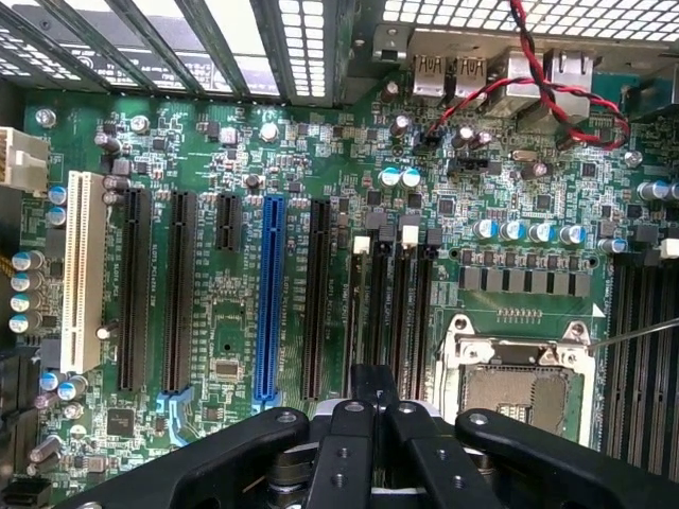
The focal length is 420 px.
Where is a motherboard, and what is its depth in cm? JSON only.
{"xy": [239, 251], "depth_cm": 18.9}
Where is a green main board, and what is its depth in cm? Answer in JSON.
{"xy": [333, 153], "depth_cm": 19.0}
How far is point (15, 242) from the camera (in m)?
0.185
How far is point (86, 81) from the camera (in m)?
0.176
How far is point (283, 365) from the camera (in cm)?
19.2
